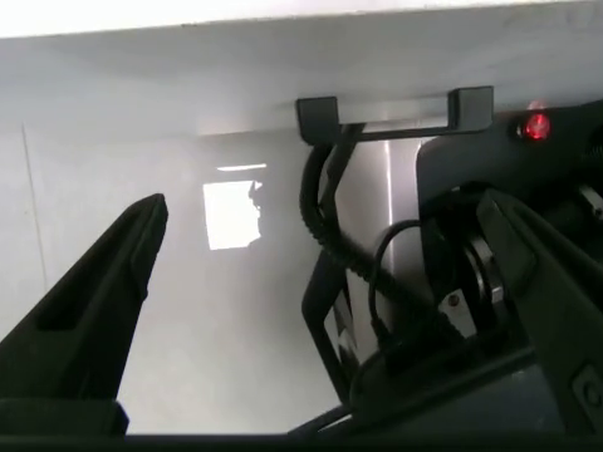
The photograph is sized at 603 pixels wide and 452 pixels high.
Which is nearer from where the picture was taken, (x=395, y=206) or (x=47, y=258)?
(x=395, y=206)

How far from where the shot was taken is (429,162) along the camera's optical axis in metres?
0.456

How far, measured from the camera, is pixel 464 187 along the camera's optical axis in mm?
469

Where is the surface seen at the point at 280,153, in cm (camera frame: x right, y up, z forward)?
(-2.9, 9.9, 56.7)

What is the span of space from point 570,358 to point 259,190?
0.510 meters

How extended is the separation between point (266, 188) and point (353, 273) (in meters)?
0.191

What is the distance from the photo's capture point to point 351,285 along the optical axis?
46.5cm

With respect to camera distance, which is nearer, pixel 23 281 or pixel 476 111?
pixel 476 111

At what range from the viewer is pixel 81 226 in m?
0.613

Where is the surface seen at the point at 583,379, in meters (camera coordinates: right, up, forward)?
(0.058, -0.032, 0.085)

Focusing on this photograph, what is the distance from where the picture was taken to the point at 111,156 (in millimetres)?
593

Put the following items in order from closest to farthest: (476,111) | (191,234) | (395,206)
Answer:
(476,111) → (395,206) → (191,234)

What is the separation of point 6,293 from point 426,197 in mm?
634

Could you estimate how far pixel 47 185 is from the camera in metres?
0.598

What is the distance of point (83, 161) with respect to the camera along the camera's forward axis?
59.5 cm

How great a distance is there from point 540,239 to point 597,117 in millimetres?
469

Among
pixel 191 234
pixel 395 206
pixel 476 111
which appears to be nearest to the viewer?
pixel 476 111

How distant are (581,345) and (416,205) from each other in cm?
38.0

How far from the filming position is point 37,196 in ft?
1.965

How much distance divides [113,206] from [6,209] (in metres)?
0.156

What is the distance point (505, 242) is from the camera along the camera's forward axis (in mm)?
115

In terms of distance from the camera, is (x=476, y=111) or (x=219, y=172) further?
(x=219, y=172)

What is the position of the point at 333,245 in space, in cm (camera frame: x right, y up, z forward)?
(3.5, -2.2, 45.7)
